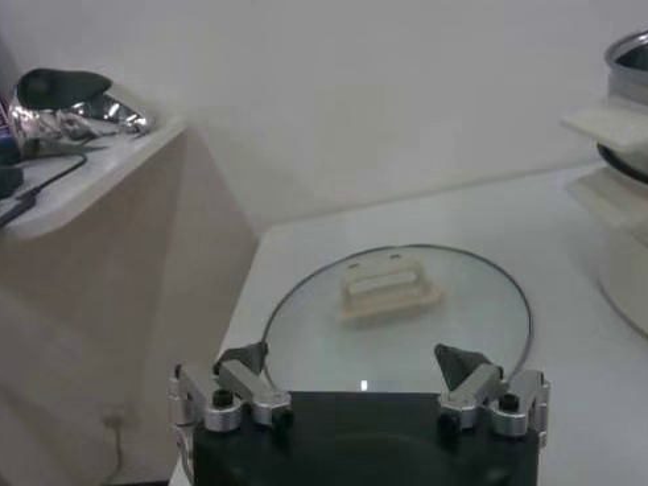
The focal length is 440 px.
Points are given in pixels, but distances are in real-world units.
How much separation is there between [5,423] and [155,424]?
1.207ft

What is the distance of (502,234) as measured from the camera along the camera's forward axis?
1.802 ft

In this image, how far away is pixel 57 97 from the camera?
59.4cm

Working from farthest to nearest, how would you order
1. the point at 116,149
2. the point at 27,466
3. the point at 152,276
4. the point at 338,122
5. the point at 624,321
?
the point at 27,466, the point at 152,276, the point at 338,122, the point at 116,149, the point at 624,321

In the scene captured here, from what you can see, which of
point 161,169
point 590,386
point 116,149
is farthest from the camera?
point 161,169

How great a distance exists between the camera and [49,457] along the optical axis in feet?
3.73

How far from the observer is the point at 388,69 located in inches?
24.40

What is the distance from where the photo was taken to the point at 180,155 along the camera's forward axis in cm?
71.0

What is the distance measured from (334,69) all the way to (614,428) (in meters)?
0.54

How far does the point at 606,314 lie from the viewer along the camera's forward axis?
0.40 metres

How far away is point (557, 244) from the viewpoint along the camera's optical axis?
0.50 metres

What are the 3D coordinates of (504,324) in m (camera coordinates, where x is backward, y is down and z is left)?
(-0.419, 0.080, -0.178)

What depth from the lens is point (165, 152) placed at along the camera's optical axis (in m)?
0.71

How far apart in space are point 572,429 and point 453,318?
0.15m

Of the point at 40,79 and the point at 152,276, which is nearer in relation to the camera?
the point at 40,79

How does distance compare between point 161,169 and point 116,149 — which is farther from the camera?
point 161,169

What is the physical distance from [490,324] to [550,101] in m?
0.39

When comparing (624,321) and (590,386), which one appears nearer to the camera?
(590,386)

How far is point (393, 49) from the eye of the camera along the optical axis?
607 mm

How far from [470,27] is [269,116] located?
0.31 m

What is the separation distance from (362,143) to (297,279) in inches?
9.56

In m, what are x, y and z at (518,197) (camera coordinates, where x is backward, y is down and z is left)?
(-0.619, -0.066, -0.282)

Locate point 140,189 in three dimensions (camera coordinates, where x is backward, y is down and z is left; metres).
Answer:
(-0.744, -0.090, 0.310)
